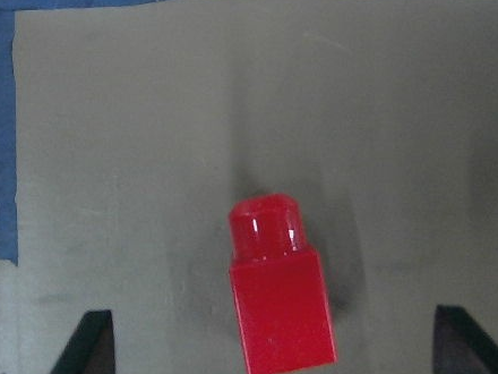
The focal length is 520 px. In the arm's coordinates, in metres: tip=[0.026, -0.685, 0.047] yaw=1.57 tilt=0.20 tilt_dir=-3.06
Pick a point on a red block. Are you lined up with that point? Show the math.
Red block: pixel (276, 272)
Going straight down, the gripper lands at: (269, 309)
Gap right in the picture ≈ 0.003 m
Gap up in the picture ≈ 0.012 m
Picture right, in the arm's axes = (cos(yaw), sin(yaw)) = (cos(1.57), sin(1.57)) = (0.001, 1.000)
Picture up, in the arm's axes = (-sin(yaw), cos(yaw)) = (-1.000, 0.001)
Move = gap right · picture right + gap up · picture up = 0.003 · (0.001, 1.000) + 0.012 · (-1.000, 0.001) = (-0.012, 0.003) m
Target = tip + move = (0.026, -0.685) + (-0.012, 0.003) = (0.014, -0.682) m
Length of the move = √((-0.012)² + 0.003²) = 0.012 m
Lined up (within 0.02 m)? 0.012 < 0.02, so yes
